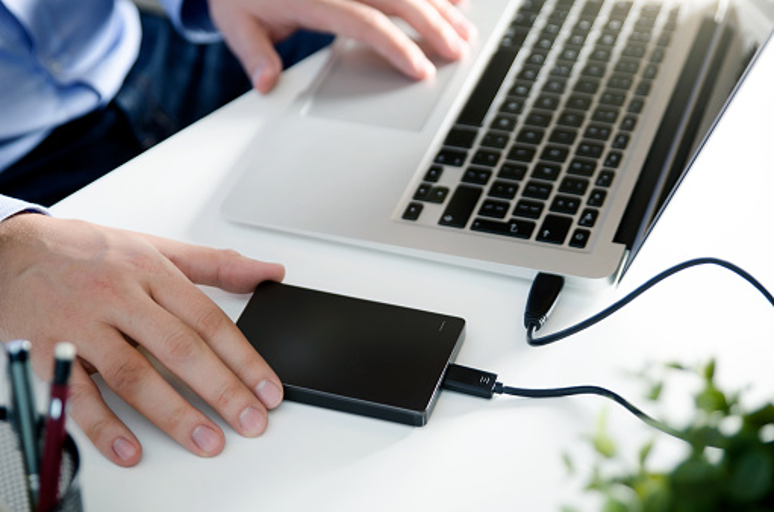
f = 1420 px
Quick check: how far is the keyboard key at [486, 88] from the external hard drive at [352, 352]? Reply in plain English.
Around 226 mm.
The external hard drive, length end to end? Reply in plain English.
96 mm.
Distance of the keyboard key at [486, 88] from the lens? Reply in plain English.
810 mm.
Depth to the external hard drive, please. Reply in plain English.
The camera is 647 mm from the external hard drive.
